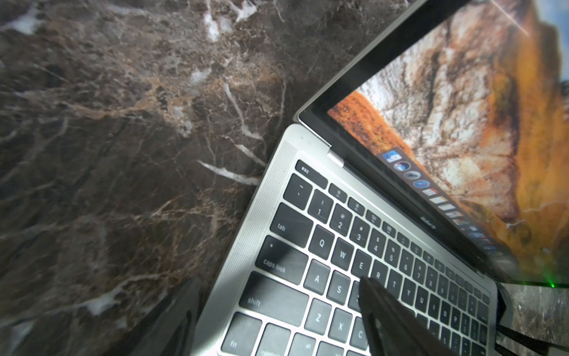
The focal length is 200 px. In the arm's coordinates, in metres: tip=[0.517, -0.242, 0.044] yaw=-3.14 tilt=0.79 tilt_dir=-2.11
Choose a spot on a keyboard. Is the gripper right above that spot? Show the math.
Keyboard: pixel (330, 241)
Where the gripper would land: (268, 277)
Error right in the picture ≈ 0.043 m
Error up in the picture ≈ 0.015 m
Picture right, in the arm's axes = (cos(yaw), sin(yaw)) = (cos(-3.14), sin(-3.14)) = (-1.000, -0.002)
Picture up, in the arm's axes = (-sin(yaw), cos(yaw)) = (0.002, -1.000)
Move = error right * picture right + error up * picture up = 0.043 * (-1.000, -0.002) + 0.015 * (0.002, -1.000) = (-0.043, -0.015) m
New position = tip + move = (0.517, -0.242) + (-0.043, -0.015) = (0.474, -0.257) m
Length of the move = sqrt((-0.043)^2 + (-0.015)^2) = 0.046 m
Lined up (within 0.02 m)? 0.046 >= 0.02, so no
